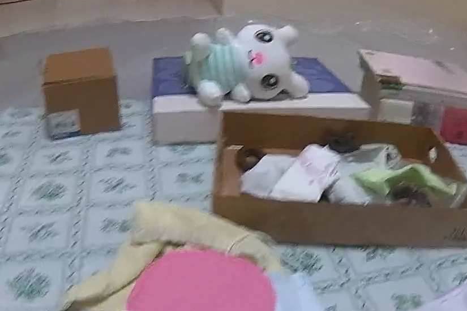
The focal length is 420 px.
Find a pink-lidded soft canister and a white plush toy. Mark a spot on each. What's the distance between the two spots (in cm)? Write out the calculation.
Pink-lidded soft canister: at (204, 307), depth ≈ 24.8 cm
White plush toy: at (248, 65), depth ≈ 61.4 cm
Difference in the image plane ≈ 28.7 cm
Depth difference = 61.4 - 24.8 = 36.6 cm
Straight-line distance = √(difference in the image plane² + depth difference²) = √(28.7² + 36.6²) = 46.5 cm
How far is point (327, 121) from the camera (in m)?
0.614
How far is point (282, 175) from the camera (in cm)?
55.4
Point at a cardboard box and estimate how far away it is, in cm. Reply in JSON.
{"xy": [78, 80], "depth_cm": 59.8}
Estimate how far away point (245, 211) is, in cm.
45.6
